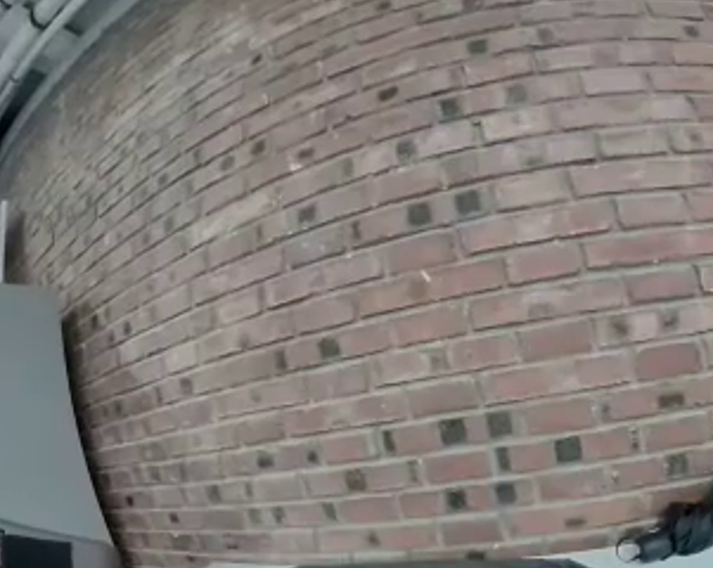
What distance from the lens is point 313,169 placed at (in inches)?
27.18

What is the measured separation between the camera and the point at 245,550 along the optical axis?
0.66 metres

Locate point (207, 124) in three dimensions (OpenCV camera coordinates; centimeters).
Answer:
(-33.9, -36.1, 84.3)

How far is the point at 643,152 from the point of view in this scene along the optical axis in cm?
45.6

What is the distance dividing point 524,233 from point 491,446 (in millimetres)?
336

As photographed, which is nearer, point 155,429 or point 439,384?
point 439,384

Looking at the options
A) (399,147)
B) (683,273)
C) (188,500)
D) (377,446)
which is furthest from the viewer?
(188,500)

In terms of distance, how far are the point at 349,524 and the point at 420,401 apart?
0.28 metres

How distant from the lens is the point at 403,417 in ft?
1.79

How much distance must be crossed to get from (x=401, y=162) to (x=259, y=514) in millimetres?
714

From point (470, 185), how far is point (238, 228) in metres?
0.44

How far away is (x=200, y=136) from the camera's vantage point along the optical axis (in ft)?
2.78

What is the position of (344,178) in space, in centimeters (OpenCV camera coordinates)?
(-2.4, -18.1, 65.9)

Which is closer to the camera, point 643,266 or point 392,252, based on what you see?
point 643,266

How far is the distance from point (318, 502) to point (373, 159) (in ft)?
2.02

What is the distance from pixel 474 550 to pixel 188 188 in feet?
3.04

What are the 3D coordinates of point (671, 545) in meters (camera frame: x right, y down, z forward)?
(0.403, 0.329, 0.258)

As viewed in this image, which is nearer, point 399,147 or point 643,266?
point 643,266

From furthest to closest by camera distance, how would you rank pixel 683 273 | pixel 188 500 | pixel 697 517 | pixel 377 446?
pixel 188 500
pixel 377 446
pixel 683 273
pixel 697 517

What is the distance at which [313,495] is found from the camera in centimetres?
60.1

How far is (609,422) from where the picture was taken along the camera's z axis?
406mm

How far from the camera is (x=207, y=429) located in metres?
0.73

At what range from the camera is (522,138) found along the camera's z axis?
21.34 inches
